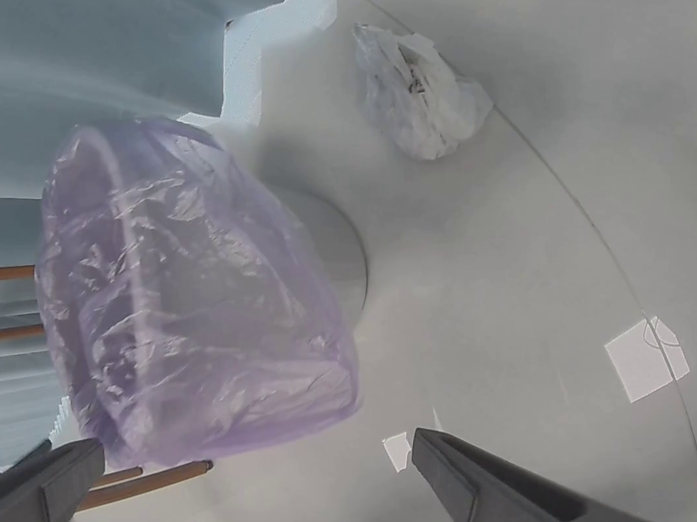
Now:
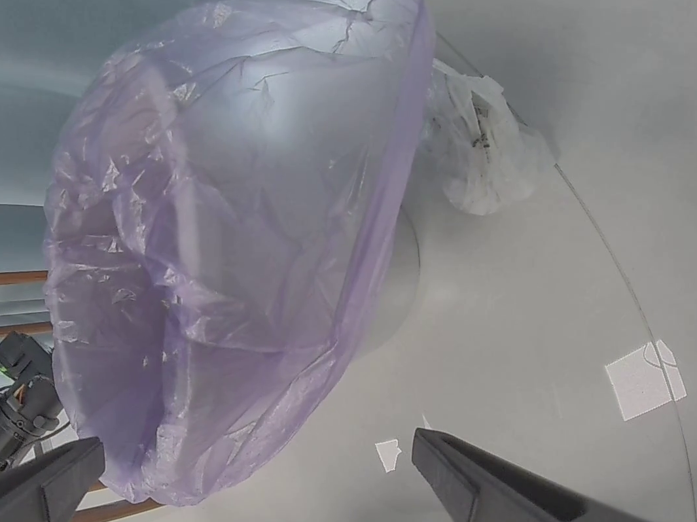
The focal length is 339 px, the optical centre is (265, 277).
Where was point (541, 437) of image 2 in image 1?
[517, 363]
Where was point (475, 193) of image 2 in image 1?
[421, 137]
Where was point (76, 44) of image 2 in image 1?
[66, 44]
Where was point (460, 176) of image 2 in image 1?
[406, 125]
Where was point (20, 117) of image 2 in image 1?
[16, 116]
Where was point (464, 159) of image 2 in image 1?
[406, 107]
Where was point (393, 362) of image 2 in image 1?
[369, 310]
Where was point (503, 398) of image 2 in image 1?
[475, 329]
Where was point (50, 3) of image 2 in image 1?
[41, 10]
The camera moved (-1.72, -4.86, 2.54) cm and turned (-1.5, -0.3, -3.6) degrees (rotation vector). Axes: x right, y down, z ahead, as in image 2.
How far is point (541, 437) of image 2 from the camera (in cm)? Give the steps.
Match in image 1: (517, 363)
Lens distortion: too large to triangulate
Depth by eye ≈ 20.1 cm
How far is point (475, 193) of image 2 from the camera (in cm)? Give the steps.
Match in image 1: (421, 137)
Lens distortion: too large to triangulate
Depth by eye ≈ 21.0 cm
